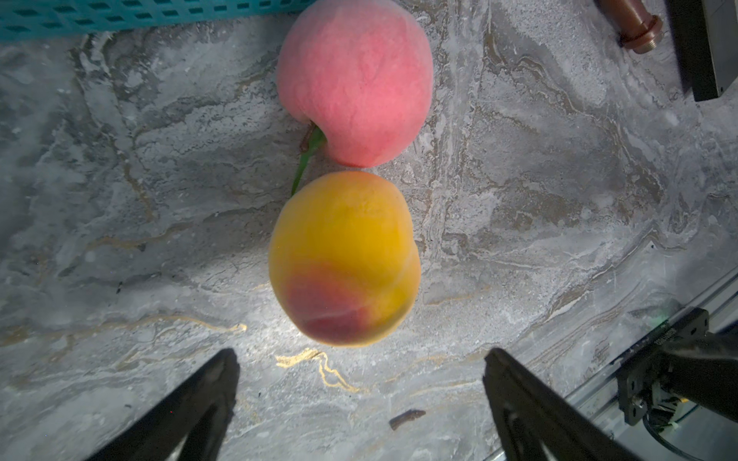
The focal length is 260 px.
the basket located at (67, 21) lateral side relative to the gripper = left
Aim at the basket image vertical direction = up
fingers to the basket forward along the approach axis (centimeters) = 6.6
